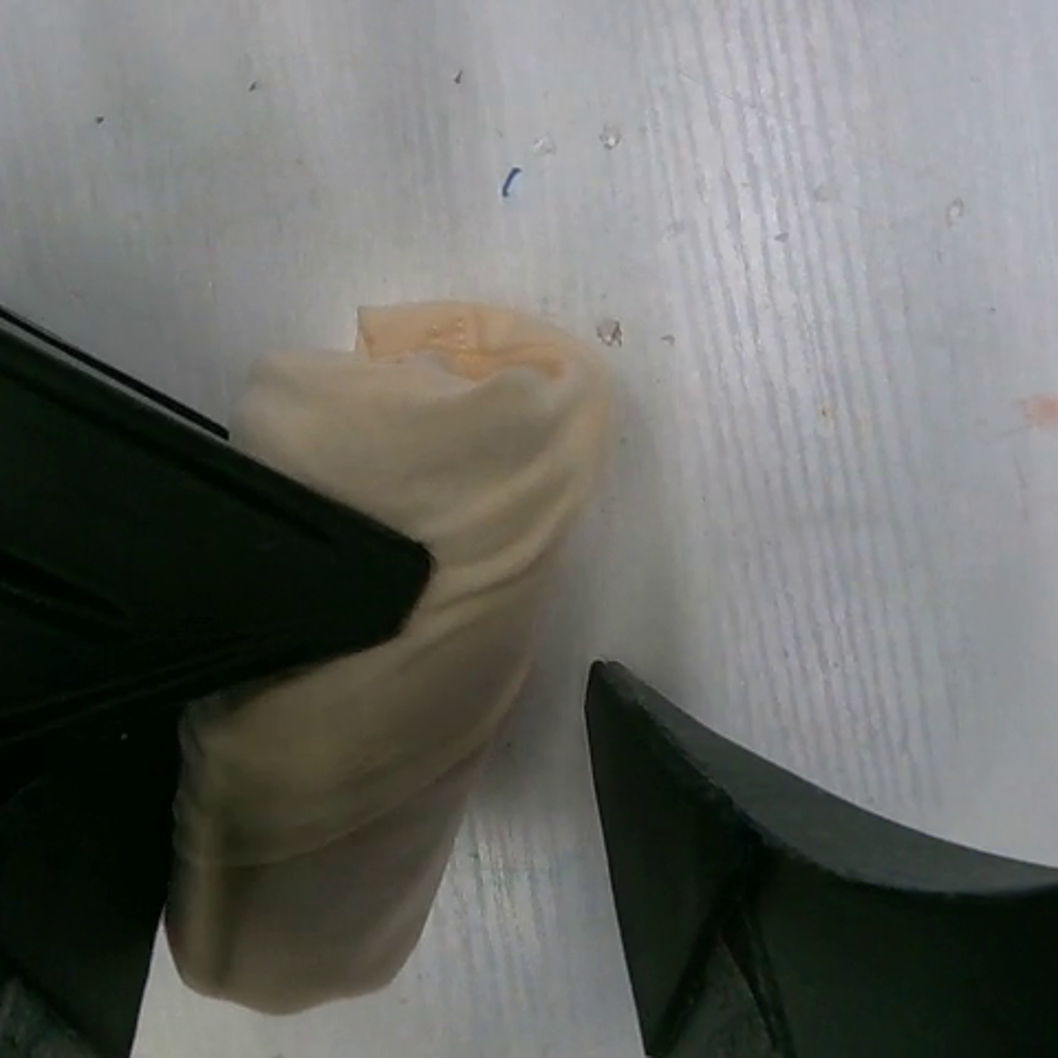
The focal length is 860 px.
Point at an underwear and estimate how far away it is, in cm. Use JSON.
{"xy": [389, 684], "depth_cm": 11.1}
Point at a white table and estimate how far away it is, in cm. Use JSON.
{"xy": [829, 331], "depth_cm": 14.0}
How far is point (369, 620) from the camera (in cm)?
10.5
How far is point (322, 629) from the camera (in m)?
0.103
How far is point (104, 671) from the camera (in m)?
0.093
